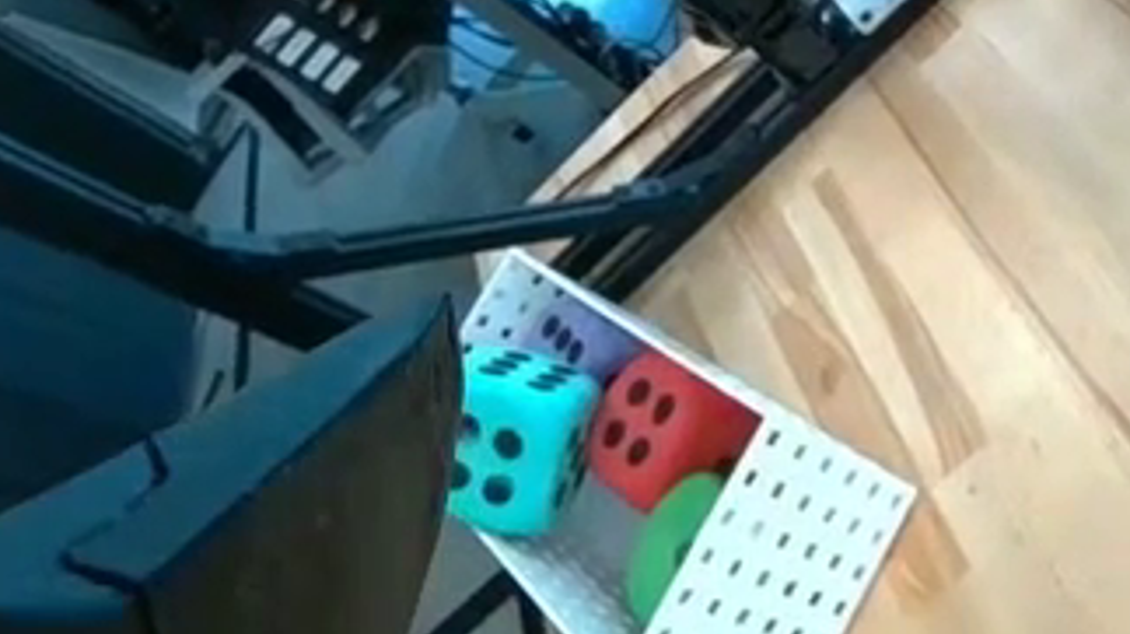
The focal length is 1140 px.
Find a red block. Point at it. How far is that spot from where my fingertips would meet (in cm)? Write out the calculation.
Where the fingertips would meet: pixel (839, 357), depth ~ 10.9 cm
Red block: pixel (673, 429), depth ~ 59.7 cm
Ahead = object depth - fingertip depth = 59.7 - 10.9 = 48.8 cm
Right of the fingertips ~ -4.0 cm
Down from the fingertips ~ 12.1 cm
Distance = sqrt(ahead**2 + right**2 + down**2) = sqrt(48.8**2 + (-4.0)**2 + 12.1**2) = 50.4 cm
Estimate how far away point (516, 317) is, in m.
0.723
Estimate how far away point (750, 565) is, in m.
0.524
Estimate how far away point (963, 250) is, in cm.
64.9
